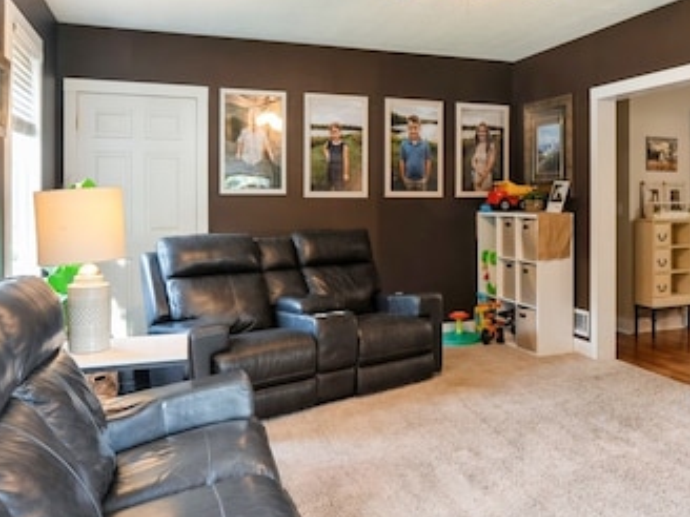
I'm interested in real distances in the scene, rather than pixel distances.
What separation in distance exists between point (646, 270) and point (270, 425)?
351cm

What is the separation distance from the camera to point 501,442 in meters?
3.43

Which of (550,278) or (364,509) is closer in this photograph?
(364,509)

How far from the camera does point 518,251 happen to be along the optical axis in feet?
17.5

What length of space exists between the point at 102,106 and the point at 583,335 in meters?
4.03

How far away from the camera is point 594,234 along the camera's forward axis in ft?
16.4

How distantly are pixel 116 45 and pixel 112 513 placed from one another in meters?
4.14

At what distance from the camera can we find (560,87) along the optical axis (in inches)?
208

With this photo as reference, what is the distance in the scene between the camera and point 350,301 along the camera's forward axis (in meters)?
4.98

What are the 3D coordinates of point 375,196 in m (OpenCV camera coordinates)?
(0.28, -0.54, 5.85)

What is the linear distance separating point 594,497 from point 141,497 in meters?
1.74

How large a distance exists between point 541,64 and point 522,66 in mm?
328

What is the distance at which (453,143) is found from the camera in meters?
5.97

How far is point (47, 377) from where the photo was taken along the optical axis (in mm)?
2150

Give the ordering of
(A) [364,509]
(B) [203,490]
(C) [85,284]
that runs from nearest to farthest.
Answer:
1. (B) [203,490]
2. (A) [364,509]
3. (C) [85,284]

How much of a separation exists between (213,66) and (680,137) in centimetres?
421

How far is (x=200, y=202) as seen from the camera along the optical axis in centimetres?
553

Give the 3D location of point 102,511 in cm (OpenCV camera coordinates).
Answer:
(-59, 63, 196)

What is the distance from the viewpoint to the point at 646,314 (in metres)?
6.05

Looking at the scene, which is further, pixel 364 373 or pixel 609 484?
pixel 364 373

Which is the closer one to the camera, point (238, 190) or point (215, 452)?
point (215, 452)

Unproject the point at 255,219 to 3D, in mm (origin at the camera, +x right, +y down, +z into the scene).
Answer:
(-682, -334, 5653)

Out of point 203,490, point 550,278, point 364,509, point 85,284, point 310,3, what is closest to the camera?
point 203,490
